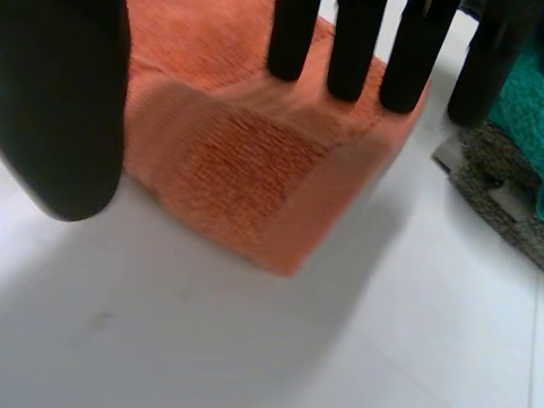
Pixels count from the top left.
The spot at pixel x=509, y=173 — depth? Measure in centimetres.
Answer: Its depth is about 21.2 cm.
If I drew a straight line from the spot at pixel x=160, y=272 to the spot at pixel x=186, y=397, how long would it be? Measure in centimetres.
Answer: Best guess: 3.6 cm.
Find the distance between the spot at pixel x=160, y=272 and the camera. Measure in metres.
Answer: Maybe 0.135 m.
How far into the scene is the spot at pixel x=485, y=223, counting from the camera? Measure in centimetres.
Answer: About 22.6 cm.
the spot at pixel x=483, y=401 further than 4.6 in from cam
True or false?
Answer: true
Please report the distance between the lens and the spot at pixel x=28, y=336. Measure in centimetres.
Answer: Looks like 11.2 cm.
